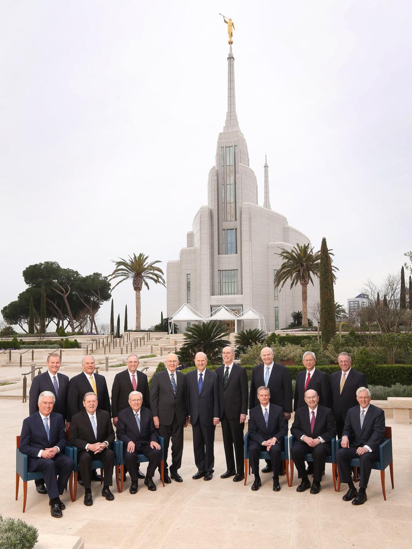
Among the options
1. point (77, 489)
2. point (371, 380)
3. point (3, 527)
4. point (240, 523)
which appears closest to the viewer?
point (3, 527)

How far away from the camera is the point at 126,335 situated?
43438 millimetres

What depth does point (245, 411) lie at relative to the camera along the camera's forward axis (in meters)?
6.53

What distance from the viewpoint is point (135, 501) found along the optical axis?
5531 millimetres

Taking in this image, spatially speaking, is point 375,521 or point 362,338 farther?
point 362,338

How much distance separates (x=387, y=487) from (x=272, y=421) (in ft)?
5.32

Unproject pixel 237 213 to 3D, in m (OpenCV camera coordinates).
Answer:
(3.61, -6.91, 53.00)

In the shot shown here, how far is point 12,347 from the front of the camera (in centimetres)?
3044

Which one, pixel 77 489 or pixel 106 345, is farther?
pixel 106 345

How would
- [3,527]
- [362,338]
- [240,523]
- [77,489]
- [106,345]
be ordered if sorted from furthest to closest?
[106,345] > [362,338] > [77,489] > [240,523] > [3,527]

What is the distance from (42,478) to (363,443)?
13.2 feet

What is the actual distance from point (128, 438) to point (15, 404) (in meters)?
8.22

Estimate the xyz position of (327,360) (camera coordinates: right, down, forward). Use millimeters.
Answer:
(4496, 3196, 17328)

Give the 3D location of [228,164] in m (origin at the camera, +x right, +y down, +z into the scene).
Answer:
(2.56, -12.68, 54.22)

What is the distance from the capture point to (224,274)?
53.1 m

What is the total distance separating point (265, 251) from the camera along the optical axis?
53031 millimetres

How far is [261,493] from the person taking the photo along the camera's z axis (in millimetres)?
5754

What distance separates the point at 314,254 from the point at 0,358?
89.0 ft

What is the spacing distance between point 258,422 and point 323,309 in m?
16.1

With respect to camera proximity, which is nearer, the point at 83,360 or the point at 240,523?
the point at 240,523

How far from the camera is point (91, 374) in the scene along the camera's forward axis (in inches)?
253

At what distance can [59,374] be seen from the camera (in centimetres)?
659

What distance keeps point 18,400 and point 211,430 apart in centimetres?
916
